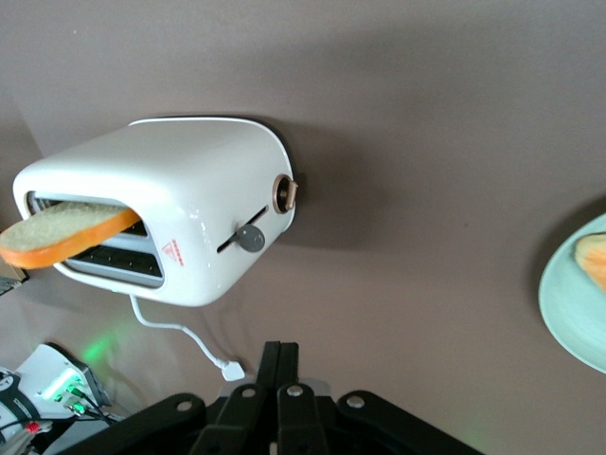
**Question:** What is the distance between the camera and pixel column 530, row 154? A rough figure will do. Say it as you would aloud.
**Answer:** thirty centimetres

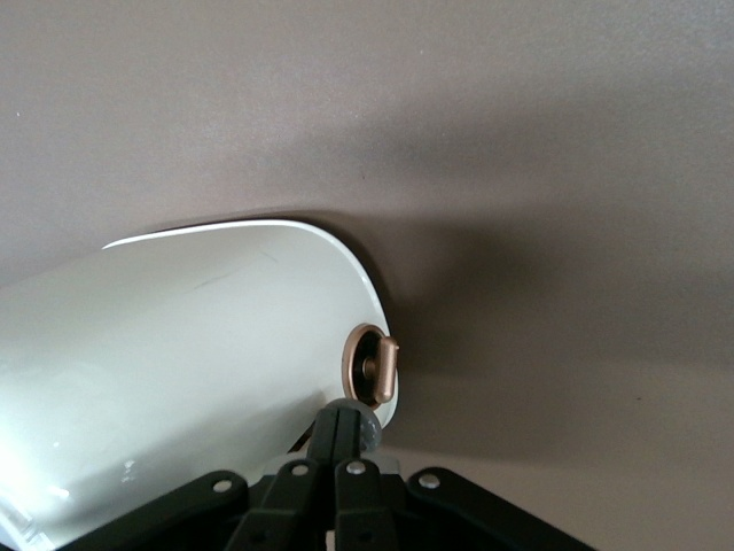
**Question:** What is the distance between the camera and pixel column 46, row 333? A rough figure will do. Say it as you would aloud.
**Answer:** fourteen centimetres

